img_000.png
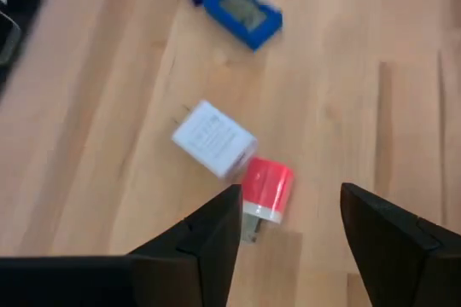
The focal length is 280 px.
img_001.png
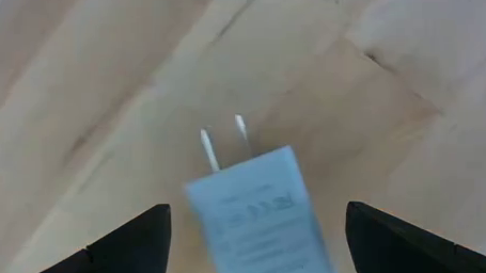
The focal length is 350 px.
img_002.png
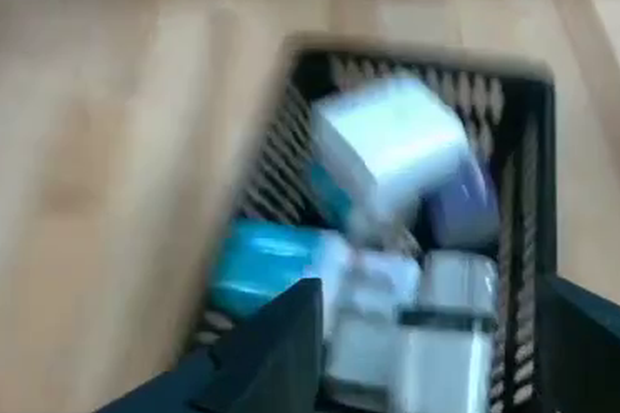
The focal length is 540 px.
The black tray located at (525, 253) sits 3.5 inches from the gripper's fingertips.
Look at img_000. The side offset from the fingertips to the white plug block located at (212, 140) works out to 1.9 inches to the left.
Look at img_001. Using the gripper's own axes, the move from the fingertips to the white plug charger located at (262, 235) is 0.0 inches to the left, 0.2 inches down and 0.0 inches back.
